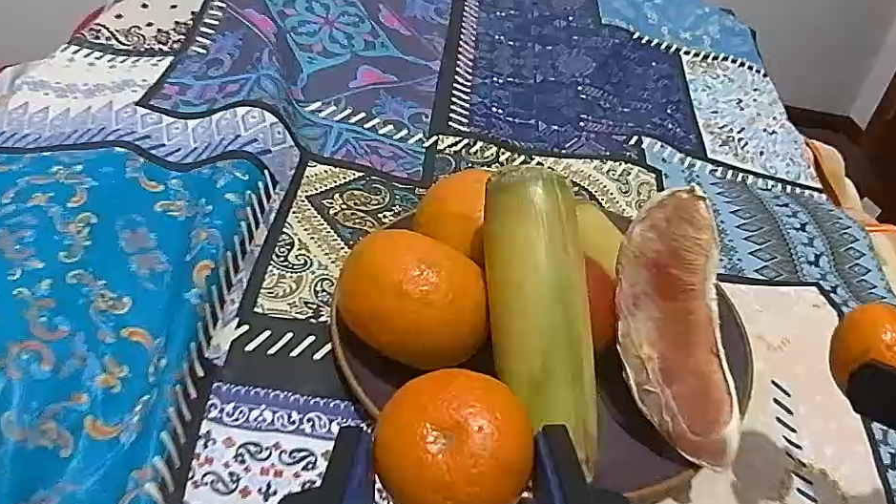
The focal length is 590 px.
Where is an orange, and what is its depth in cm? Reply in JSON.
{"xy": [452, 447], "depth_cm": 11.1}
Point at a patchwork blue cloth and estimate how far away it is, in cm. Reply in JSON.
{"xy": [8, 300], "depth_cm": 18.8}
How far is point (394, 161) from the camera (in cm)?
35.4
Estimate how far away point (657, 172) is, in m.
0.40
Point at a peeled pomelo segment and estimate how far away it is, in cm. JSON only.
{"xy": [675, 328], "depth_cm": 21.1}
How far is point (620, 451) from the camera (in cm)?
22.0
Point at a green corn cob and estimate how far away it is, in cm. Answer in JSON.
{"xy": [540, 304], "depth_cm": 19.8}
